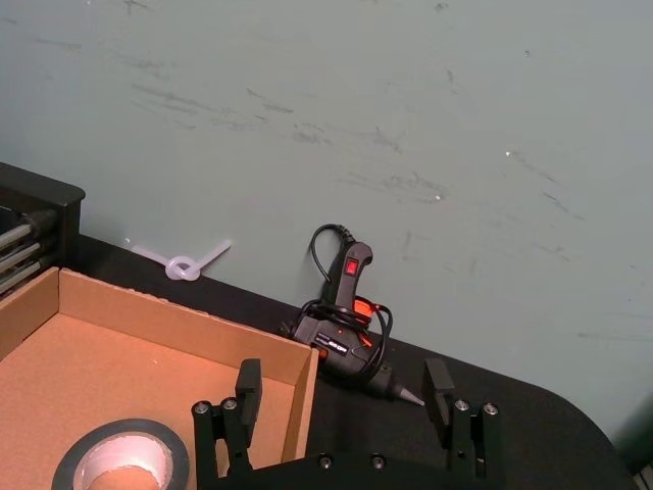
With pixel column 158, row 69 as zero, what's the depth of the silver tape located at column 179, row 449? approx. -0.101 metres
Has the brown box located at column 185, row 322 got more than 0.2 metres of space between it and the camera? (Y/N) Y
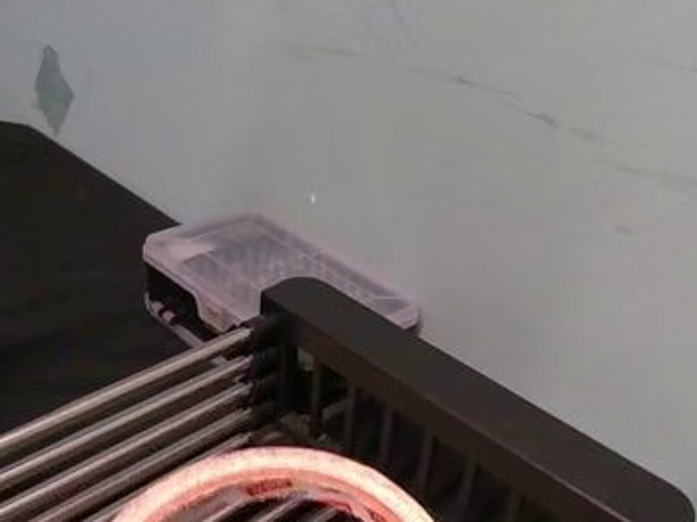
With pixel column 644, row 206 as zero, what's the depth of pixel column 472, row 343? approx. 0.102 metres
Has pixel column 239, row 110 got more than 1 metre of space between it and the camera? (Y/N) N
